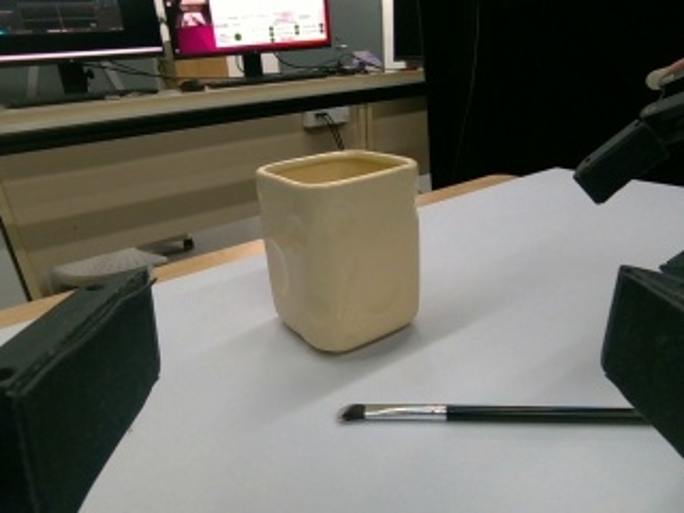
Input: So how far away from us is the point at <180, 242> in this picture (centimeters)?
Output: approximately 217.3 centimeters
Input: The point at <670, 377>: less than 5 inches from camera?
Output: yes
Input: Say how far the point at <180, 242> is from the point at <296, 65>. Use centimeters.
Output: approximately 98.5 centimeters
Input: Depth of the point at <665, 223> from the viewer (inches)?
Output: approximately 17.9 inches
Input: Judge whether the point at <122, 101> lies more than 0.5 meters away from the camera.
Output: yes
